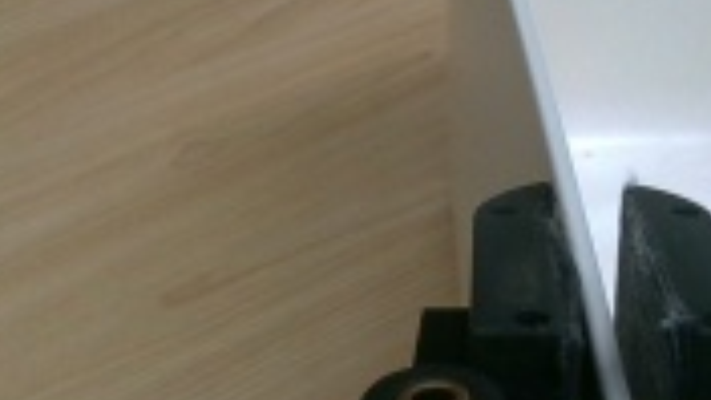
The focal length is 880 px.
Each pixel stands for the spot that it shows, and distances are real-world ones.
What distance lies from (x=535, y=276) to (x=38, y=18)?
0.349 metres

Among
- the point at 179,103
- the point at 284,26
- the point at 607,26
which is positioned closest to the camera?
the point at 607,26

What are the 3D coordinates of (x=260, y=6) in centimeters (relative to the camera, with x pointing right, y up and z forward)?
(-3.9, 8.3, 39.2)

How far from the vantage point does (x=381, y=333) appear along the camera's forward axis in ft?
0.853

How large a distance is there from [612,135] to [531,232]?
0.221 meters

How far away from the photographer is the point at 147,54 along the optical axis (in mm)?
370

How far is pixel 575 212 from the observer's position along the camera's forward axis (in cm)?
9.8

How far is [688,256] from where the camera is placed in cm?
8.6

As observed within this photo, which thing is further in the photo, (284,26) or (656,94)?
(284,26)

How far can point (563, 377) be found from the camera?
77 mm

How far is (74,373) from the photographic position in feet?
0.852

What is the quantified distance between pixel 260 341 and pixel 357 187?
0.226 ft

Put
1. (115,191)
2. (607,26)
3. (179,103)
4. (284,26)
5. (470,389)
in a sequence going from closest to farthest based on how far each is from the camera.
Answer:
(470,389), (607,26), (115,191), (179,103), (284,26)

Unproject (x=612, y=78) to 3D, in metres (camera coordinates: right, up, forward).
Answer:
(0.090, 0.042, 0.297)

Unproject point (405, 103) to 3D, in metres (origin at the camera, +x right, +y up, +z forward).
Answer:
(0.021, 0.037, 0.338)

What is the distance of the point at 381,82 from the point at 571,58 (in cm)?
8.2

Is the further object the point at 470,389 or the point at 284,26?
the point at 284,26

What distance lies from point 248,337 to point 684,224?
0.187m

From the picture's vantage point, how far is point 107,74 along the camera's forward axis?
0.361 metres

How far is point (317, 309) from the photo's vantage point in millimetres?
269

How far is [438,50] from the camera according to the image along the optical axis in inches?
14.23

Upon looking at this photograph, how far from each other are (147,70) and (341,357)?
16.2 cm

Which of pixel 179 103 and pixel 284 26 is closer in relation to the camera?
pixel 179 103
